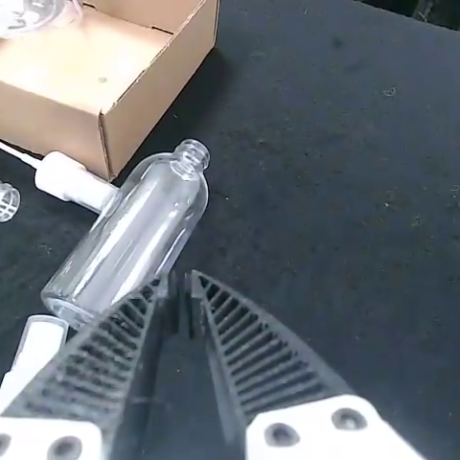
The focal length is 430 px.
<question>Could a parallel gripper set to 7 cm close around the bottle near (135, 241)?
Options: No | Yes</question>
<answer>Yes</answer>
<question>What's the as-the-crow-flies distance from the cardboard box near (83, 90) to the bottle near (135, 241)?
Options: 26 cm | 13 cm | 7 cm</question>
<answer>13 cm</answer>
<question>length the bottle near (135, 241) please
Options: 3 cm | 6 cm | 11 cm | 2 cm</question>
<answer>11 cm</answer>
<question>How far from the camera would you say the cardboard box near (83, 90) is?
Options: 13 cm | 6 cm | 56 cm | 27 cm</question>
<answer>27 cm</answer>
